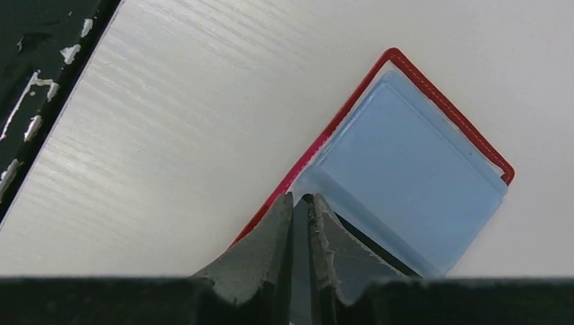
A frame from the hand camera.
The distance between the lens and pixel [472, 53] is 22.6cm.
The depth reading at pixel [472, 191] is 22.0cm.
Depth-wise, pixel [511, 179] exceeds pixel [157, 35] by 5.1cm.
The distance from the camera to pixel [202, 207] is 19.6cm.
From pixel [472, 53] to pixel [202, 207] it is 16.3cm.
